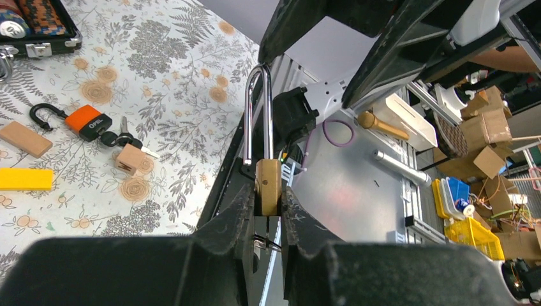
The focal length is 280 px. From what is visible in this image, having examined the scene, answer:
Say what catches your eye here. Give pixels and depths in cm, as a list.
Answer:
- yellow block (24, 180): 33.2 cm
- orange padlock (88, 121): 39.2 cm
- brass padlock (268, 178): 12.7 cm

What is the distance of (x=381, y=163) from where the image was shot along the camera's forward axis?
805 mm

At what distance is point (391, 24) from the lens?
0.396 ft

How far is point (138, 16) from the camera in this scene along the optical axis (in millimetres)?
546

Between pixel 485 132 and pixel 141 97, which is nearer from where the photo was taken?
pixel 141 97

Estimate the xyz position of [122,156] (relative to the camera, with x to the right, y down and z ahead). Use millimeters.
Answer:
(-214, 1, 391)

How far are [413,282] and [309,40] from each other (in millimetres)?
769

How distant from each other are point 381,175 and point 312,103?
42.2 centimetres

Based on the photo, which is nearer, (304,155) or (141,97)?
(141,97)

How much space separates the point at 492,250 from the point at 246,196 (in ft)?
10.336

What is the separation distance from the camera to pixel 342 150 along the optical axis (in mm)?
729

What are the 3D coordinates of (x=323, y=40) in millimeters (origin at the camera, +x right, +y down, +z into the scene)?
(136, -303, 716)

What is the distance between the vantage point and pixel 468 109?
3.223 m

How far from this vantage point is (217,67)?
60.7 centimetres

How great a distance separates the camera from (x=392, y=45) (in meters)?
0.120

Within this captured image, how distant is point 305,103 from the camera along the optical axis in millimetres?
471

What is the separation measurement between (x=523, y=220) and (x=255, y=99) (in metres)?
3.327

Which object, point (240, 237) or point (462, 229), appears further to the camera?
point (462, 229)
